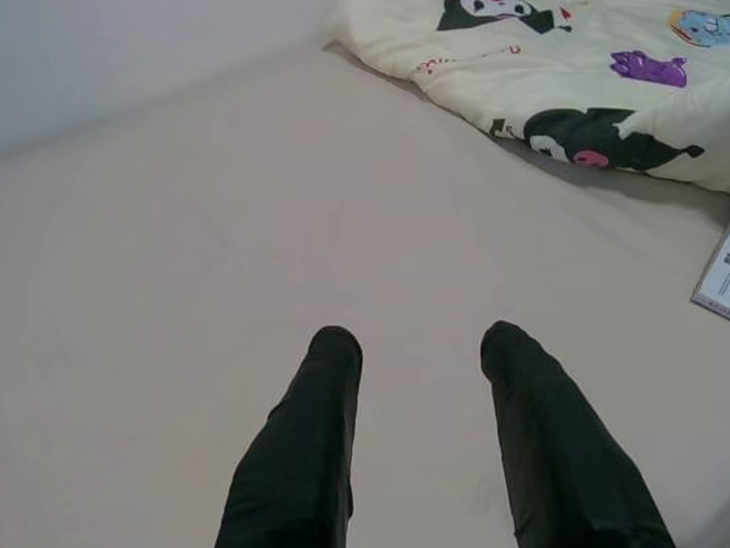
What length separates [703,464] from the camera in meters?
0.421

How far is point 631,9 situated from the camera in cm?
83.6

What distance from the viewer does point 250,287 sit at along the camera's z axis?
56.2 cm

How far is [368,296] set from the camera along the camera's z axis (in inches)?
21.34

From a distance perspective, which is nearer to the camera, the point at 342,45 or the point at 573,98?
the point at 573,98

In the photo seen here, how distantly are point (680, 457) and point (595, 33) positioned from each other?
0.631 metres

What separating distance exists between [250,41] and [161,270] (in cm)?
45.6

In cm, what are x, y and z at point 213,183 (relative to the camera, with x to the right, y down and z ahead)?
(-19.1, -11.5, 68.3)

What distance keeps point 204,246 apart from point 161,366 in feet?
0.511

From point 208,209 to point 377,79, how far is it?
349mm

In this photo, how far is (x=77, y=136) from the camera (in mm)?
784

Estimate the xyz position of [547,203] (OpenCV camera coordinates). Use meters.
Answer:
(0.209, -0.081, 0.608)

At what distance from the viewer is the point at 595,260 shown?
0.551 m

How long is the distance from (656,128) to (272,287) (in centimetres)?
43.4

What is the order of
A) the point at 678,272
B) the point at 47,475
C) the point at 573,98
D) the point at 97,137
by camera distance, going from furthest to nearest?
1. the point at 97,137
2. the point at 573,98
3. the point at 678,272
4. the point at 47,475

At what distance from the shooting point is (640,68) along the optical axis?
714 millimetres

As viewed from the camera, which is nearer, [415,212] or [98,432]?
[98,432]

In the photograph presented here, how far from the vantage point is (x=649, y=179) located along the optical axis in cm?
61.9

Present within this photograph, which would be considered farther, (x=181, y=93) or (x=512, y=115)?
(x=181, y=93)

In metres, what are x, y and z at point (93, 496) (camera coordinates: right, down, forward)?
(-0.214, 0.175, 0.432)

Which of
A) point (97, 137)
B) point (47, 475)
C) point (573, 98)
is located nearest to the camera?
point (47, 475)

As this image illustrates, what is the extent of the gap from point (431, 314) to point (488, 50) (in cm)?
44.2

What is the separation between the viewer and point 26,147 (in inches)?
30.64
